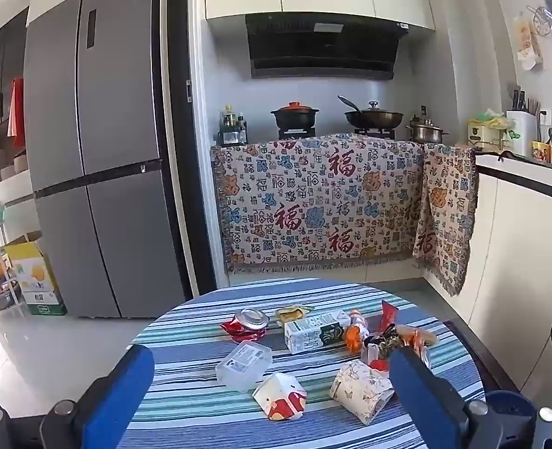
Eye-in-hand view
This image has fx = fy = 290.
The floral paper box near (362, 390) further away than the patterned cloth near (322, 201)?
no

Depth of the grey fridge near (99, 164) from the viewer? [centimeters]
In camera coordinates, the grey fridge near (99, 164) has a depth of 111.1 cm.

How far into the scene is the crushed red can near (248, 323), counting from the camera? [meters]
Seen from the camera, the crushed red can near (248, 323) lies at a depth of 0.492 m.

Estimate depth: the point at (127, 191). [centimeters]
The camera is separated from the point at (127, 191) by 114.8 cm.

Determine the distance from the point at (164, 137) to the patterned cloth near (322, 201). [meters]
Measured point to point, the point at (164, 137) and the patterned cloth near (322, 201) are 0.733 m apart.

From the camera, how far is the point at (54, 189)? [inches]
The point at (54, 189) lies at roughly 44.6 in from the camera.

